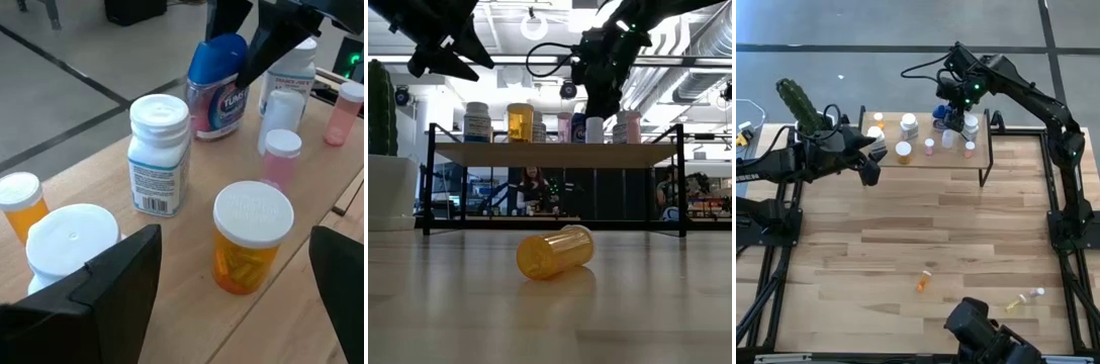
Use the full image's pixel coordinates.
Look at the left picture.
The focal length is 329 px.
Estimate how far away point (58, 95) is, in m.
2.198
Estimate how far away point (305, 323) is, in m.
0.359
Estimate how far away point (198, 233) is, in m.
0.252
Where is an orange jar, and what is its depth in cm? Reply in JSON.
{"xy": [252, 238], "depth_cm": 17.1}
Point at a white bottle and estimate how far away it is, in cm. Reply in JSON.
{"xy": [160, 152], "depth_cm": 22.0}
